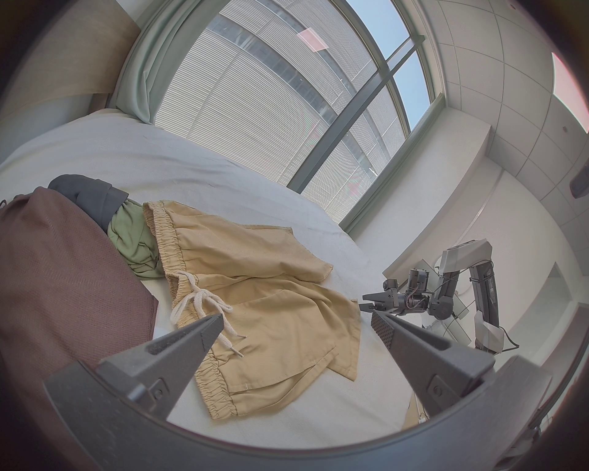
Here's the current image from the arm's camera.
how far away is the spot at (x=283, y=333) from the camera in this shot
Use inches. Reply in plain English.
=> Its depth is about 9.4 in.
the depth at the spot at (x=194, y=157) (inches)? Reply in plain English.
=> 23.7 in, roughly.
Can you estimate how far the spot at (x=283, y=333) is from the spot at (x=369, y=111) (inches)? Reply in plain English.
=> Straight line: 78.7 in.
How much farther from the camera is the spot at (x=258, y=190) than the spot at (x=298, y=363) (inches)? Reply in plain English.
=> Close to 23.0 in.
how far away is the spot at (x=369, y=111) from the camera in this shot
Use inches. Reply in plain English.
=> The depth is 51.3 in.
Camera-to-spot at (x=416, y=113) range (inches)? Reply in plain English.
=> Depth: 59.9 in.
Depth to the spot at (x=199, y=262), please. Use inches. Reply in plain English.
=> 7.9 in or so.
